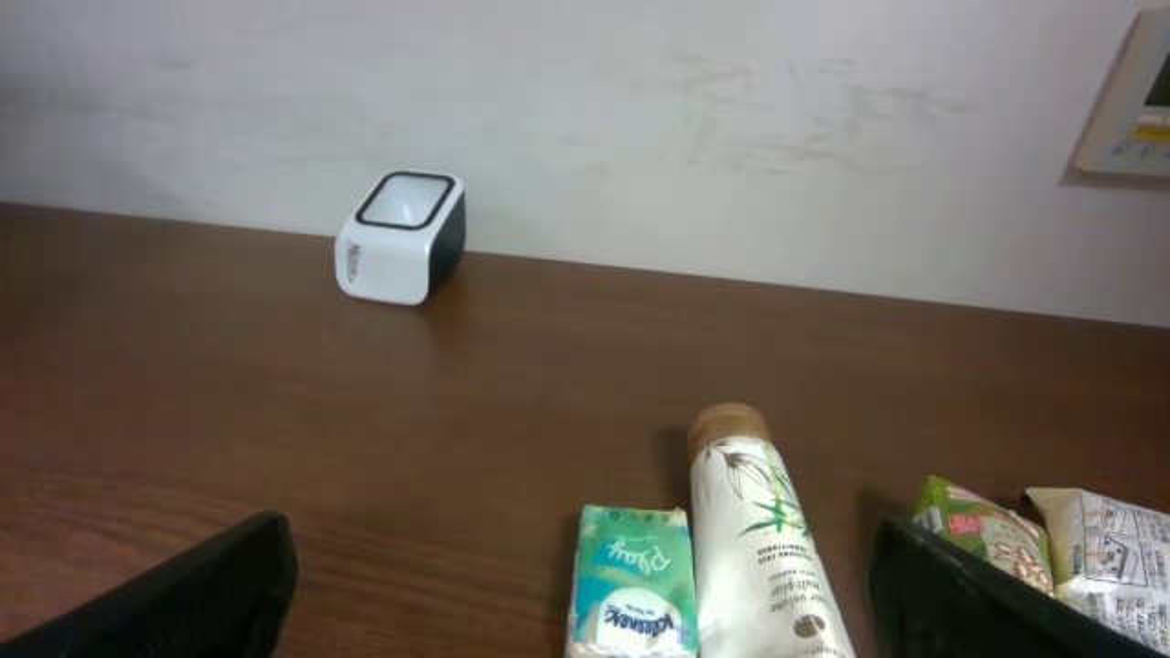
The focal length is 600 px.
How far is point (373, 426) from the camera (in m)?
0.387
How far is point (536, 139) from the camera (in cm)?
58.5
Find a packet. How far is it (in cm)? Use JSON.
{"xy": [631, 605], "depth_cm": 23.9}
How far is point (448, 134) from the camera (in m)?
0.598
